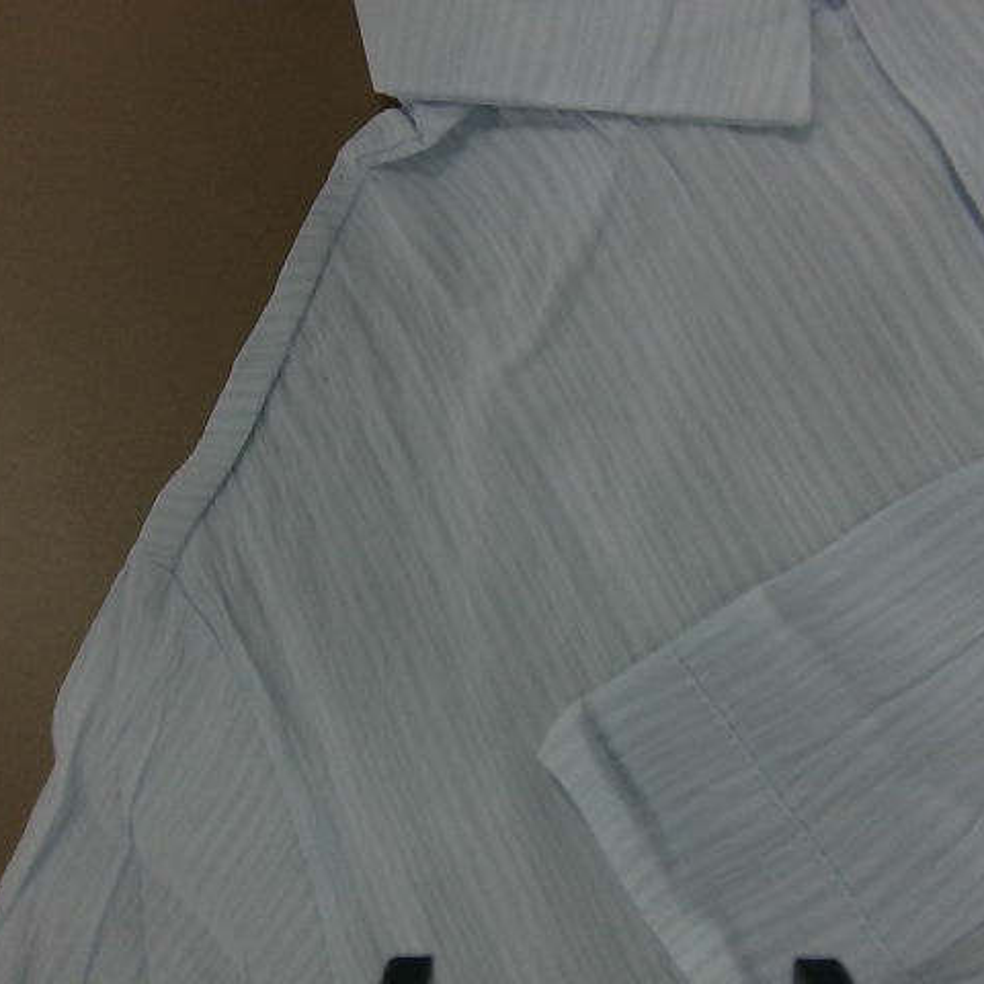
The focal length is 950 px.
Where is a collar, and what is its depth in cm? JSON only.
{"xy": [685, 60], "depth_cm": 24.1}
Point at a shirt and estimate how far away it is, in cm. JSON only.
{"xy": [654, 575], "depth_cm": 24.3}
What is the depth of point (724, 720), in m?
0.235
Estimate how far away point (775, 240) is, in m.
0.234
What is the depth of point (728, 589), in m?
0.237
